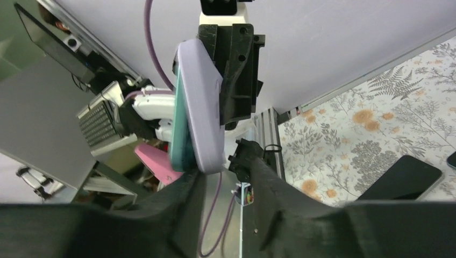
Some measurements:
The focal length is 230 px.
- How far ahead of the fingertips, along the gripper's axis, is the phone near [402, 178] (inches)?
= 4.7
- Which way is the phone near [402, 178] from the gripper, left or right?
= right
